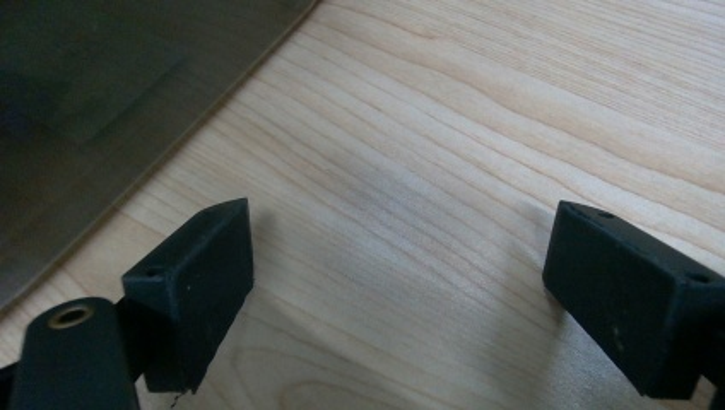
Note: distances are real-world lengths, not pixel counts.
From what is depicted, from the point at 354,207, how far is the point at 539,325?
5.8 cm

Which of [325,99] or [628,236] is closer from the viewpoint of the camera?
[628,236]

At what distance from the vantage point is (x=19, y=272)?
0.086 meters

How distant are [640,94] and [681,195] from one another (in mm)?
41

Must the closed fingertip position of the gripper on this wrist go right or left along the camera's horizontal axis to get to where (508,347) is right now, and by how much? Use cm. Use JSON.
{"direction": "right", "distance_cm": 2.8}

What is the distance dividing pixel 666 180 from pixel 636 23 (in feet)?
0.250

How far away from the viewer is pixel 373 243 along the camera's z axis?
0.105 m

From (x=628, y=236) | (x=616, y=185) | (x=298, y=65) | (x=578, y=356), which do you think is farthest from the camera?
(x=298, y=65)

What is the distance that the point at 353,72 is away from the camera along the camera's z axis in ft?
0.448

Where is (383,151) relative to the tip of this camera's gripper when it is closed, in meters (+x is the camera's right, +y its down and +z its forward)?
(-0.002, -0.024, 0.008)

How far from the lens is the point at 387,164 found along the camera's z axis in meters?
0.118

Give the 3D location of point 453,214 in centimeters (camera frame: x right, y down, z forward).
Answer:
(2.7, 0.3, 10.9)

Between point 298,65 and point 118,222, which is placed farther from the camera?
point 298,65

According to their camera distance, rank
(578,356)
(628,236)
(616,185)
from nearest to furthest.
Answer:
1. (628,236)
2. (578,356)
3. (616,185)

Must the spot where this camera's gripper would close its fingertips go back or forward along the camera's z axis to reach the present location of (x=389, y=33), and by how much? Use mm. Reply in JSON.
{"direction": "forward", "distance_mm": 34}

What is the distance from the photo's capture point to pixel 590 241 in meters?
0.075

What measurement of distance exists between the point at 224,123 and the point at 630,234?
0.117m

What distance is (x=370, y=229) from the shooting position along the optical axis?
0.107 m

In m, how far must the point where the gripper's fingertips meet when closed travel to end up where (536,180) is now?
0.047

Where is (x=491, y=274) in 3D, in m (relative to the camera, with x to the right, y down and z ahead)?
(0.035, 0.019, 0.101)

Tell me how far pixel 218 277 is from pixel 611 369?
0.094 m

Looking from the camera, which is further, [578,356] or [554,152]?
[554,152]

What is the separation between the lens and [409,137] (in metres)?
0.123

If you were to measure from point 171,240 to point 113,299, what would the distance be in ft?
0.146

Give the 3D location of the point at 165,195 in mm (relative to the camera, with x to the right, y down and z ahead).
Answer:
(-60, -3, 113)

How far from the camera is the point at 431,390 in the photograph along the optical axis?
8.8 centimetres

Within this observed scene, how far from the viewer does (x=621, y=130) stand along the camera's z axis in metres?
0.123
